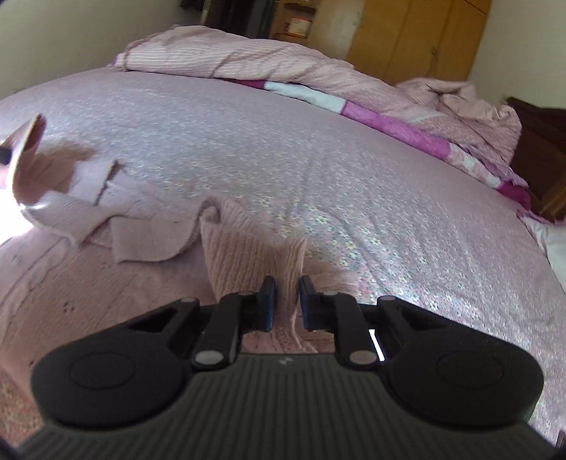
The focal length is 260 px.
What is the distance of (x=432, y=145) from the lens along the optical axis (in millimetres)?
810

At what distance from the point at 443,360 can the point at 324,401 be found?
0.104 ft

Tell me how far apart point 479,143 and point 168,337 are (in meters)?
1.208

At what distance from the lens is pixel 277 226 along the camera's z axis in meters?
0.279

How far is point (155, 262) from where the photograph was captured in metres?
0.173

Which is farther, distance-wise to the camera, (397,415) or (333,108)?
(333,108)

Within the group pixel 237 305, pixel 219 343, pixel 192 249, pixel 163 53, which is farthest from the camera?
pixel 163 53

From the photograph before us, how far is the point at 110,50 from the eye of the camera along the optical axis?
59.36 inches

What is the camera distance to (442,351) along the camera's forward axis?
0.053 m

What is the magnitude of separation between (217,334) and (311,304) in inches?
1.71

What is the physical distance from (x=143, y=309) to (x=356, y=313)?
13.3cm

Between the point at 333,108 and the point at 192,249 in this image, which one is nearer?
the point at 192,249

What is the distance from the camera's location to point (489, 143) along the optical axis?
0.828 m

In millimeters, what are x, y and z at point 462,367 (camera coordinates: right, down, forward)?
(42, 35, 45)

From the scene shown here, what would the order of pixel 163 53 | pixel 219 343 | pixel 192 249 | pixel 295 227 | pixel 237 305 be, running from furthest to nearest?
pixel 163 53
pixel 295 227
pixel 192 249
pixel 237 305
pixel 219 343

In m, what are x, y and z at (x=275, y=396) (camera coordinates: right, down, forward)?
(-0.003, 0.035, 0.045)

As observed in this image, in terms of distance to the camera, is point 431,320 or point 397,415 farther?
point 431,320

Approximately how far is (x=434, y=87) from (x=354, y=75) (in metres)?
0.514

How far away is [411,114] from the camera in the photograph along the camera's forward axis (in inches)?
32.23

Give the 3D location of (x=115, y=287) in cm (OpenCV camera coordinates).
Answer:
(-11.8, 4.5, 14.9)

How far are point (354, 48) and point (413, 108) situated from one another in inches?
82.67

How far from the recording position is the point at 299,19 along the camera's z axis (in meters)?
2.410

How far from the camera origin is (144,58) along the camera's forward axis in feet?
2.215
